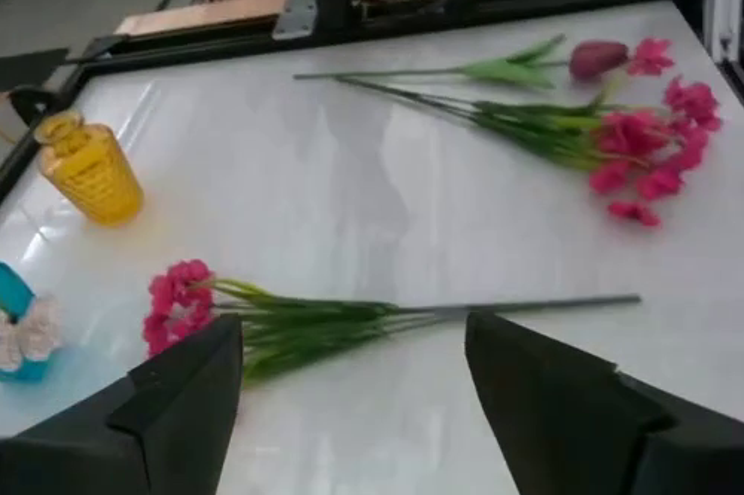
Does dragging the yellow vase leftward take it away from the middle of the image? -> yes
After rotating the image 180 degrees, would the magenta sprig be shown higher than the yellow vase? -> yes
To blur out the magenta sprig for privacy, which half of the image can stay sharp, right or left? -> right
